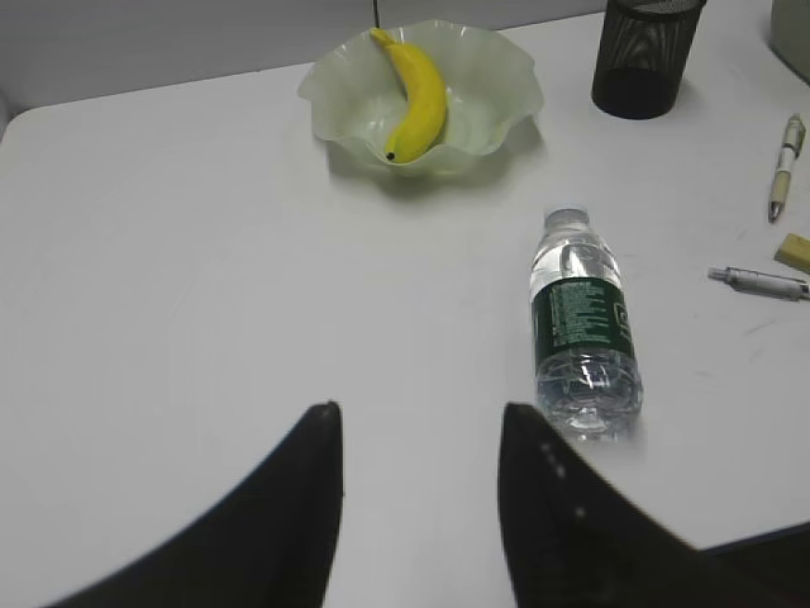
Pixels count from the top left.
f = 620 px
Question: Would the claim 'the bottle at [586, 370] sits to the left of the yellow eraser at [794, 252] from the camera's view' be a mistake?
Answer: no

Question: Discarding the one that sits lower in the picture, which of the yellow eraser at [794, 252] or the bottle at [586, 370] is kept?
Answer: the yellow eraser

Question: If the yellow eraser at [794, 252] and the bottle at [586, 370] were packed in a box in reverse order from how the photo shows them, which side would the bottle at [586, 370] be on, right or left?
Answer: right

